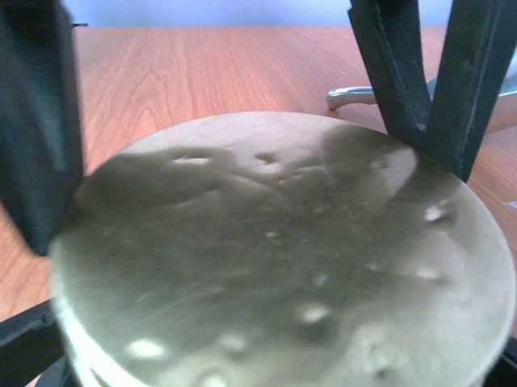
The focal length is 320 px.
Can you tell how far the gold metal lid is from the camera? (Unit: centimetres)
5.2 cm, roughly.
